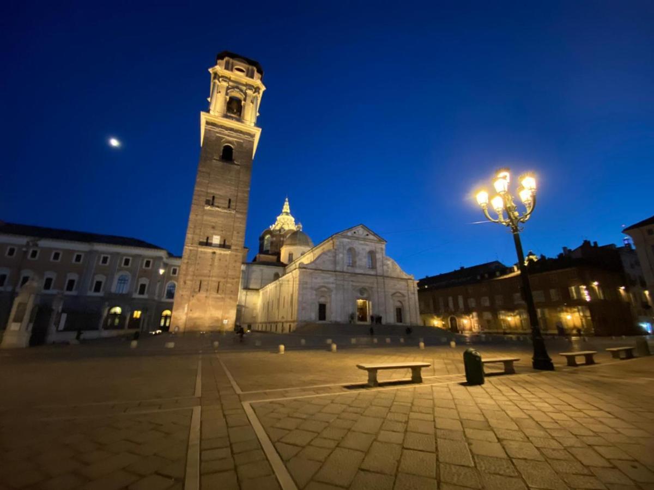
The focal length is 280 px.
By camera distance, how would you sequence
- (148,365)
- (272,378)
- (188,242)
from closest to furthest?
(272,378)
(148,365)
(188,242)

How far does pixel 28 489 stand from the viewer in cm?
239

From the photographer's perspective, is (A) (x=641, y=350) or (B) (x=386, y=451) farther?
(A) (x=641, y=350)

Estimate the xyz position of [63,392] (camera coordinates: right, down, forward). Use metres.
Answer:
(-5.52, 3.10, 5.77)

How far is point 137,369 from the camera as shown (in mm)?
8750

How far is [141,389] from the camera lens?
20.1 ft

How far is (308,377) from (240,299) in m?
44.3

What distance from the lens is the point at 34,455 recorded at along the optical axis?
9.88 ft

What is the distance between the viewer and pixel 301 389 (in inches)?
245

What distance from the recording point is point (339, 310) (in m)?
34.4

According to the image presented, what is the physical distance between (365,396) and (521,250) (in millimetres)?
7492

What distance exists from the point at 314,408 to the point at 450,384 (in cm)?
375

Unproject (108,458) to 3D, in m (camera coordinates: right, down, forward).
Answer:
(-2.36, 2.30, 2.97)

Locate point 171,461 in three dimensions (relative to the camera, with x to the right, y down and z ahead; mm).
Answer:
(-1615, 2263, 2867)

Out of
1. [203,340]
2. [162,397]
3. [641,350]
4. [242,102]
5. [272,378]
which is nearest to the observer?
[162,397]

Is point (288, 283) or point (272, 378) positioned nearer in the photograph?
point (272, 378)

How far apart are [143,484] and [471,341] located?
27.2 meters

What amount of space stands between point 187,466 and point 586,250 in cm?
4972

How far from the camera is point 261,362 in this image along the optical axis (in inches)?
428

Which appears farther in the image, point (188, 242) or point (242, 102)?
point (242, 102)

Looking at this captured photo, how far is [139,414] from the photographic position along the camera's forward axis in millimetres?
4414

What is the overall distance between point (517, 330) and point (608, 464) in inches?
1581

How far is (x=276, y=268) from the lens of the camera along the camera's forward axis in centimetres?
5316
